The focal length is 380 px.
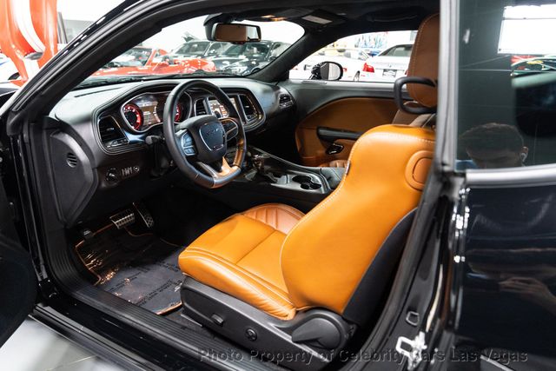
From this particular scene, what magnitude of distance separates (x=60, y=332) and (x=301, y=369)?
885 mm

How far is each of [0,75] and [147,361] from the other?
16.5ft

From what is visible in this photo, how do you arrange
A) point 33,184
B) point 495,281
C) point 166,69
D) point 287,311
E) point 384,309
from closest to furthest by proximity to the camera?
point 495,281 → point 384,309 → point 287,311 → point 33,184 → point 166,69

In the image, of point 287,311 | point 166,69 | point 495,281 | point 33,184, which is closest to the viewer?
point 495,281

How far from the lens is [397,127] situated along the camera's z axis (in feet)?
2.83

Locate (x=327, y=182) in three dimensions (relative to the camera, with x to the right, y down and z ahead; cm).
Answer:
(27, -2, 210)

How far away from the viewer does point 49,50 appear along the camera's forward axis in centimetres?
320

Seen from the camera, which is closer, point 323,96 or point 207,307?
point 207,307

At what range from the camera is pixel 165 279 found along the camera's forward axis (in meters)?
1.94

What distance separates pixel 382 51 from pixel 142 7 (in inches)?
140

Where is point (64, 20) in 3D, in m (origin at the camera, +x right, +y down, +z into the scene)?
(-3.63, -2.81, 6.46)

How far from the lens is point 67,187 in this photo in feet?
4.79

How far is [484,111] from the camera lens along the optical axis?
746 mm

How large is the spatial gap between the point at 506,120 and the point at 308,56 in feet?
7.00

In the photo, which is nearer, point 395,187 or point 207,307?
point 395,187

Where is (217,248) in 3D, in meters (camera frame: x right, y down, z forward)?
(-0.22, 0.23, 1.40)

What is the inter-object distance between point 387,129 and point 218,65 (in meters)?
2.31

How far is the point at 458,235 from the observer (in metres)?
0.69

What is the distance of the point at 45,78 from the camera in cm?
117

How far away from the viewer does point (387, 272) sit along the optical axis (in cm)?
96

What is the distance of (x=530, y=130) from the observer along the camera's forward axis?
0.74 m

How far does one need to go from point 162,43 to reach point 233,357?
6.57 feet

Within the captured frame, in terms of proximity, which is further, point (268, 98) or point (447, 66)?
point (268, 98)
